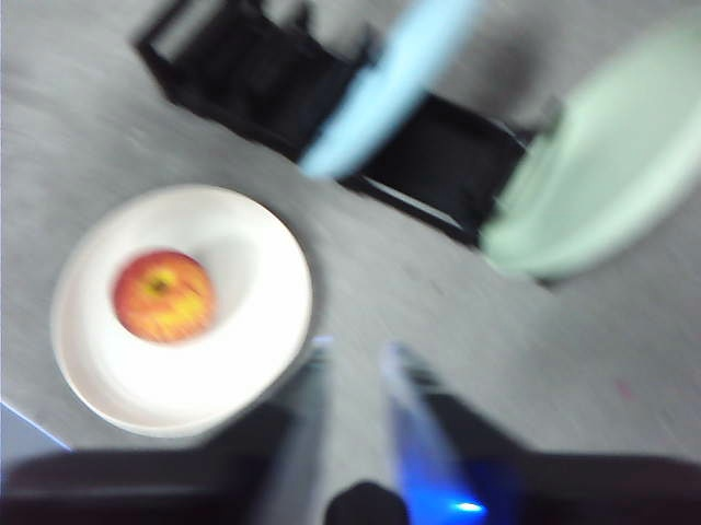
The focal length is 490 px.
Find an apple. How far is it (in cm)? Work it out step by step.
Position in the image: (164, 292)
Edges: (164, 251), (164, 341)
Apparent span = 341 − 251 = 90 px
Actual span ≈ 6.5 cm
Distance from the camera = focal length × actual span / apparent span = 490 × 6.5 / 90 = 35.4 cm
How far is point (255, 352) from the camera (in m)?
0.39
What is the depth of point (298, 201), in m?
0.44
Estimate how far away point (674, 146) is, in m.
0.24
